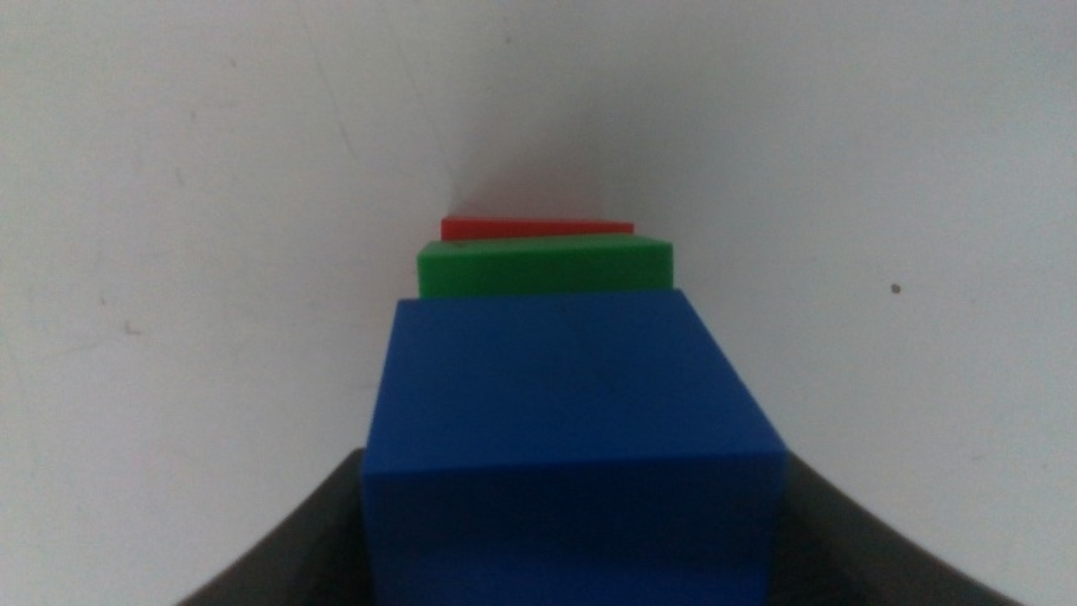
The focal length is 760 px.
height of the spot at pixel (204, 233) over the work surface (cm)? Approx. 0.0 centimetres
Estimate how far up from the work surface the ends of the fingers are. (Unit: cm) Approx. 12.9 centimetres
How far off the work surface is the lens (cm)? Approx. 24.2 centimetres
